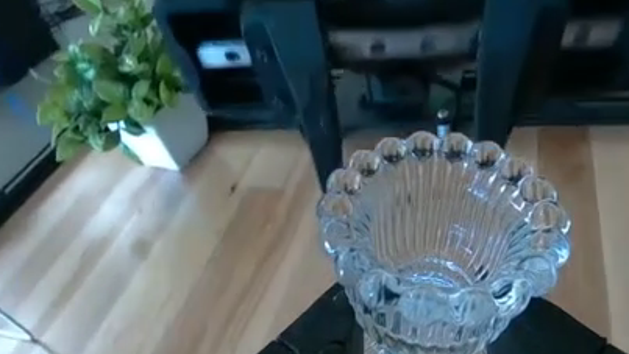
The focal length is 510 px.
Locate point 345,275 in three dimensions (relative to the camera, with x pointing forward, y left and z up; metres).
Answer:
(0.083, -0.005, -0.016)

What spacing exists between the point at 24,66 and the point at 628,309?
12.034 ft

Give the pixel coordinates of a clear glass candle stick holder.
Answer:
(436, 256)

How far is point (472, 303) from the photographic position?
7.7 centimetres

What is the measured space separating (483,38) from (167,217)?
36.8cm

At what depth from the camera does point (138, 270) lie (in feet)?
1.424

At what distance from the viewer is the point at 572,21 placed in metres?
0.176

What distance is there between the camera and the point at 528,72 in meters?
0.178

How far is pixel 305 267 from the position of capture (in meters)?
0.388

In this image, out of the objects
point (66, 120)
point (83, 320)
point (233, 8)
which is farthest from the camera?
point (66, 120)

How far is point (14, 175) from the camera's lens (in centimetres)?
56.4

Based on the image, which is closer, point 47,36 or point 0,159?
point 0,159

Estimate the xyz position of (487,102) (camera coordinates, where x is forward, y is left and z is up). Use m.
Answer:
(0.171, -0.060, 0.026)

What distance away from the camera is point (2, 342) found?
1.339 ft

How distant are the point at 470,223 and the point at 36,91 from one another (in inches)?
134.62

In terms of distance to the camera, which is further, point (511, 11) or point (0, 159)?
point (0, 159)

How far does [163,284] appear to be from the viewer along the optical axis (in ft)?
1.356

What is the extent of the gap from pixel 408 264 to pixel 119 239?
42.1 cm
